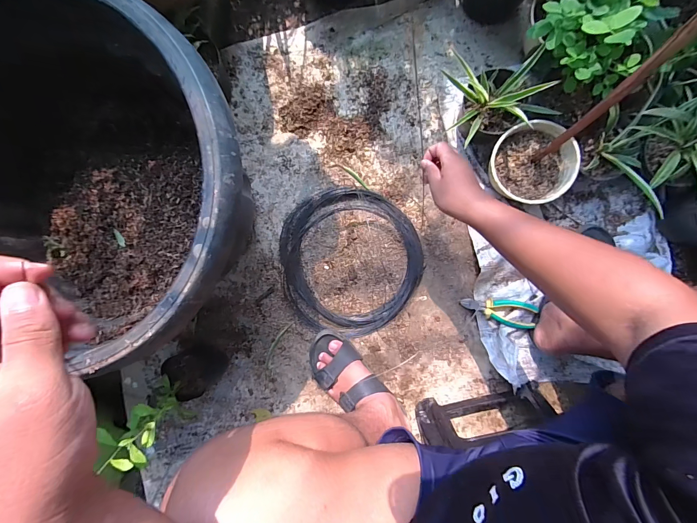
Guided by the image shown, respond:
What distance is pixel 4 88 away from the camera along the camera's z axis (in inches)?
21.41

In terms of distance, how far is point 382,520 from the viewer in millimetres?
341

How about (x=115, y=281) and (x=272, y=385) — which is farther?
(x=272, y=385)

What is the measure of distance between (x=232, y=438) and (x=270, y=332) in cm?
38.3

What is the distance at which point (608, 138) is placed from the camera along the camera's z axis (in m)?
0.63

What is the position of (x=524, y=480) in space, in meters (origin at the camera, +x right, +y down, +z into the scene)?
(0.127, 0.157, 0.238)

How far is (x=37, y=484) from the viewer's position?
0.500 ft

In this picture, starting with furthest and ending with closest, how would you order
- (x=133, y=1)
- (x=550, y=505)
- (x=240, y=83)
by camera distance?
(x=240, y=83)
(x=133, y=1)
(x=550, y=505)

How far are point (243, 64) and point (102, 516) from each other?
31.42 inches

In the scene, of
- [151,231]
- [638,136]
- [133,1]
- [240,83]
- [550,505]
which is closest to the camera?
[550,505]

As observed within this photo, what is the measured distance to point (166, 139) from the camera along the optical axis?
587mm

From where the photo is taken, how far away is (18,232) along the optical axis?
55.8 centimetres

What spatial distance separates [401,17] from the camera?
70.8 centimetres

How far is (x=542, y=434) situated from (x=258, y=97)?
2.663ft

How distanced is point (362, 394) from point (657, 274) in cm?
52.3

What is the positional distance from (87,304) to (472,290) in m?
0.74

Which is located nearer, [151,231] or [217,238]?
[217,238]

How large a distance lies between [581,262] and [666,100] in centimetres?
49.7

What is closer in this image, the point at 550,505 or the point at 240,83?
the point at 550,505

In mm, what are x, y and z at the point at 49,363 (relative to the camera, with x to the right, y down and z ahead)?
(-149, 51, 165)

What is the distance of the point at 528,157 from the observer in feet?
2.06

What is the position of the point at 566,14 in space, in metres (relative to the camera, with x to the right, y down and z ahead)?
(0.310, -0.351, 0.470)

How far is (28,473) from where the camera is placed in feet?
0.49
